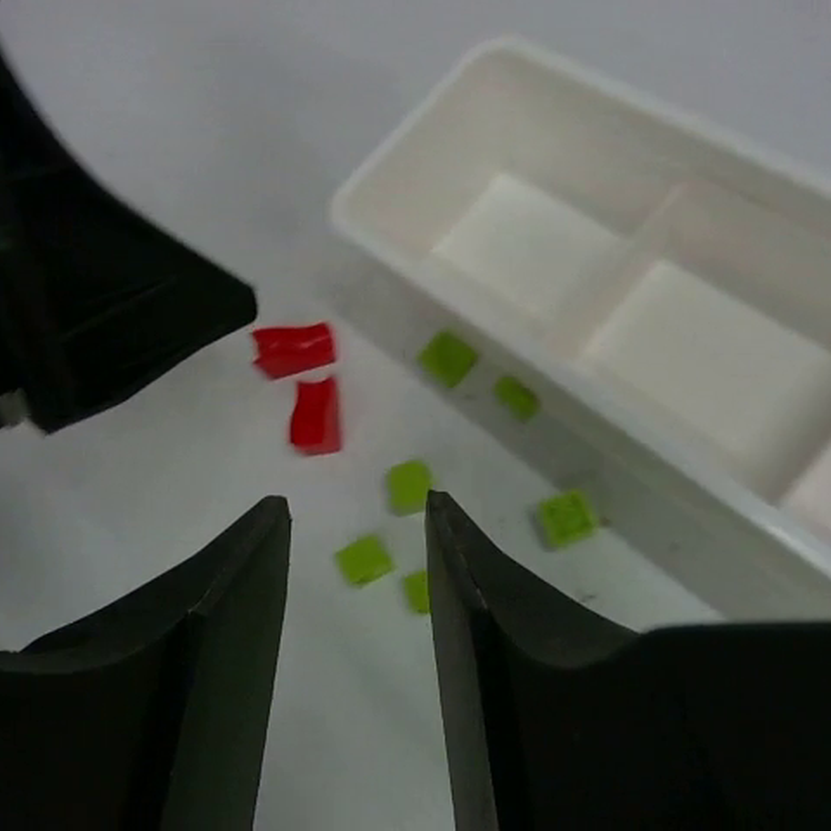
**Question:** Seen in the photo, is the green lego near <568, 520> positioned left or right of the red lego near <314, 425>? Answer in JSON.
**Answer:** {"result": "right"}

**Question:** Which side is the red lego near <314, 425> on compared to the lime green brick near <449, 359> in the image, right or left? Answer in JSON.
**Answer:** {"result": "left"}

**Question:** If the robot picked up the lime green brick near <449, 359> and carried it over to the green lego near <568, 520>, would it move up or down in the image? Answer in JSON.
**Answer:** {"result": "down"}

